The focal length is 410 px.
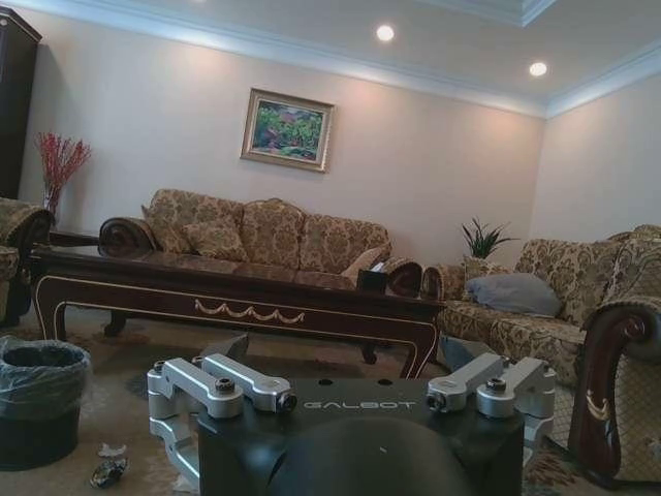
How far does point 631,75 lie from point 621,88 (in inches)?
4.19

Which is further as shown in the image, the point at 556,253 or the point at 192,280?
the point at 556,253

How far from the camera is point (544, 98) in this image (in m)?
3.90

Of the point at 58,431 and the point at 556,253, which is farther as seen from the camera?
the point at 556,253

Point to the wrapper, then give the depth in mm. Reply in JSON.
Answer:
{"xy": [106, 472], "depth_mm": 960}

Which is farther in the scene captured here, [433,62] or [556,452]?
[433,62]

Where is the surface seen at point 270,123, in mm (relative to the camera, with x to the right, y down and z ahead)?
(-482, -1122, 3532)

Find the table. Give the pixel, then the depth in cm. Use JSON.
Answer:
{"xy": [239, 296], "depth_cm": 159.8}

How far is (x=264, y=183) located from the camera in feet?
11.65

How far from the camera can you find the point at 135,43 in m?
3.36

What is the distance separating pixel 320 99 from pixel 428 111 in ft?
3.32

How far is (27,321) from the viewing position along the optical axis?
2.17m

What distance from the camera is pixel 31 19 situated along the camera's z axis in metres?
3.23

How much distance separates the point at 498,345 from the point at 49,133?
3.44m

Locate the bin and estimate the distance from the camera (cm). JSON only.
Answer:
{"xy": [40, 399], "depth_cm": 98.6}

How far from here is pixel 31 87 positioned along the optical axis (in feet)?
10.53

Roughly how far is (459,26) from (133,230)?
272.5cm

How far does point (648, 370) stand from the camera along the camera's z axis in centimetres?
125.9

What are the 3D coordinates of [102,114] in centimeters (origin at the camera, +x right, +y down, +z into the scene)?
(-185.0, -114.4, 333.1)

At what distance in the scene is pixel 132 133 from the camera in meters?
3.37
